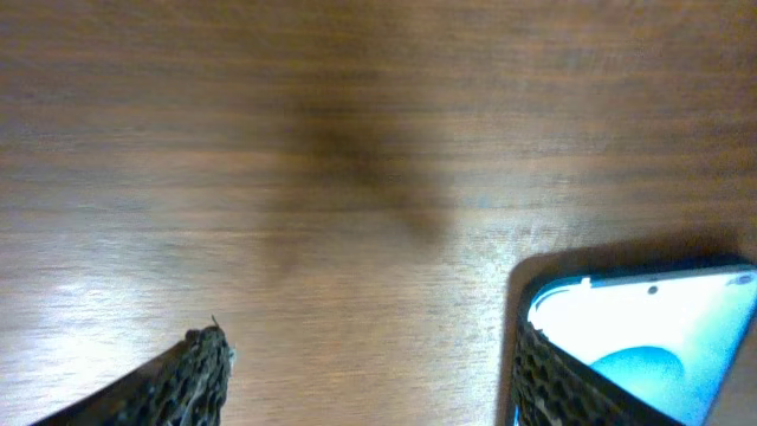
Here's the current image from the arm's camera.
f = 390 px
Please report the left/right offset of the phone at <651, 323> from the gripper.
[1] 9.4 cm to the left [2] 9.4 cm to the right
2
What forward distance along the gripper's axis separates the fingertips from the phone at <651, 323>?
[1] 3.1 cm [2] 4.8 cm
1
